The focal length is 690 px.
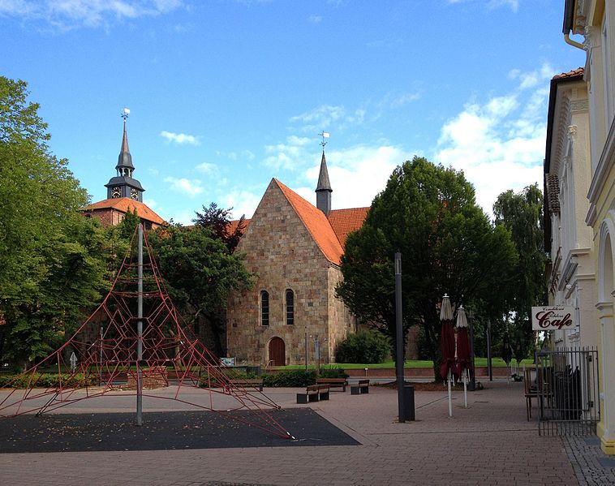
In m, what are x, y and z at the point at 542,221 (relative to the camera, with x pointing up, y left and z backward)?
(1.30, -14.46, -42.78)

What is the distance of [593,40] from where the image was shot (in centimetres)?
1145

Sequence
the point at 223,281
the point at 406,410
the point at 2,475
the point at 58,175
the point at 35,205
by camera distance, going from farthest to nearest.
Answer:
1. the point at 223,281
2. the point at 58,175
3. the point at 35,205
4. the point at 406,410
5. the point at 2,475

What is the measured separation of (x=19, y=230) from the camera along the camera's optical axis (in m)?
24.0

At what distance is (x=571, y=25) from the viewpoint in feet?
40.4

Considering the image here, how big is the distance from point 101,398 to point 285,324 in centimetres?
2609

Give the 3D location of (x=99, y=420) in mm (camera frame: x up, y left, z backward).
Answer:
(-4831, 5659, -18891)

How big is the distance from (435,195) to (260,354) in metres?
24.5

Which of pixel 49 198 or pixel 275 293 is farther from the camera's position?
pixel 275 293

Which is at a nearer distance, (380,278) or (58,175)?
(380,278)

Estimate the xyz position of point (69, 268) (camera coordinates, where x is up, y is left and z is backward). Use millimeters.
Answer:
(-1629, 14942, -43594)

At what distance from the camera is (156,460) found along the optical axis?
11.5 metres

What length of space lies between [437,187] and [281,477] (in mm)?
26740

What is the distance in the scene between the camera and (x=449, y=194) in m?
34.7

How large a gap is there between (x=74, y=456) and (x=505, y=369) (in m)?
36.3

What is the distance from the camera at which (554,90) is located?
1630 centimetres

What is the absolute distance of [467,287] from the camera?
34219 millimetres

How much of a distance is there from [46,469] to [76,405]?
50.7ft

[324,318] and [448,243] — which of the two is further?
[324,318]

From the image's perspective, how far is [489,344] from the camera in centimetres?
3912

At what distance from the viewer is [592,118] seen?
39.4 feet

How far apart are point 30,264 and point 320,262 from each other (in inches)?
1012

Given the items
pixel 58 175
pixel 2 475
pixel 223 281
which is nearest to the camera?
pixel 2 475
